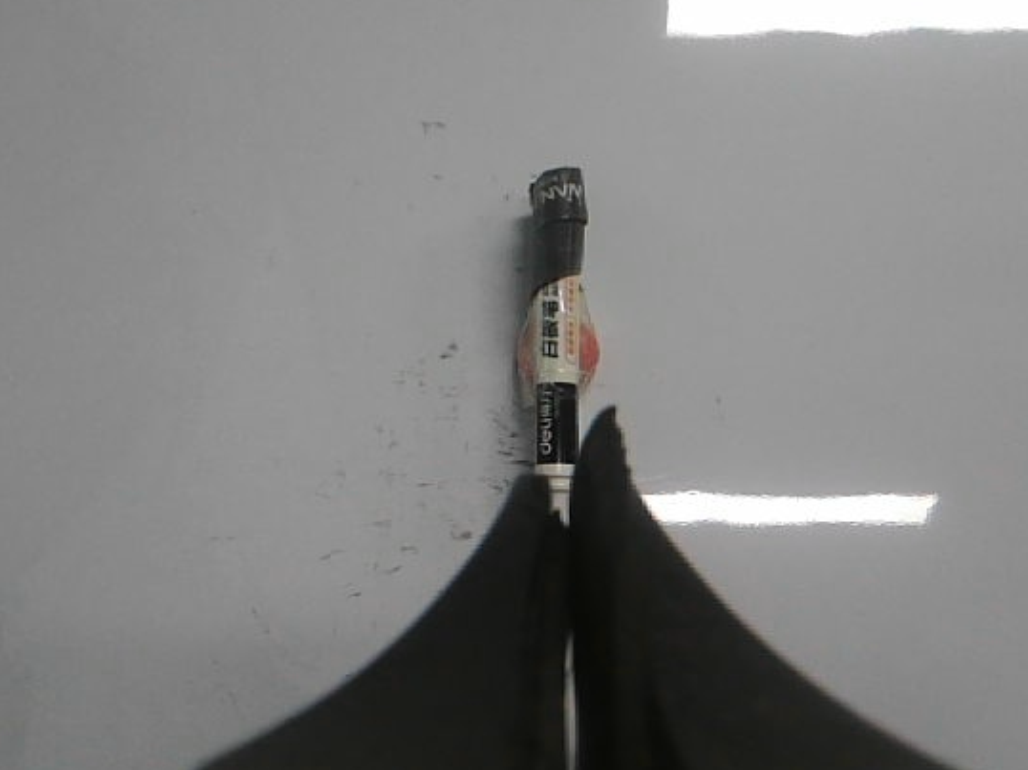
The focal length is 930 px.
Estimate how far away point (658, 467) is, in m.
0.34
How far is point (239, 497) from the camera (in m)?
0.34
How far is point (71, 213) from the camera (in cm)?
35.9
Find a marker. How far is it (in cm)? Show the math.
Position in the image: (560, 350)
Endpoints: (520, 343), (597, 343)
Span in pixels = 597 - 520 = 77 px
Physical span ≈ 2.8 cm
Distance = focal length · physical span / span in pixels = 930 · 2.8 / 77 = 33.8 cm
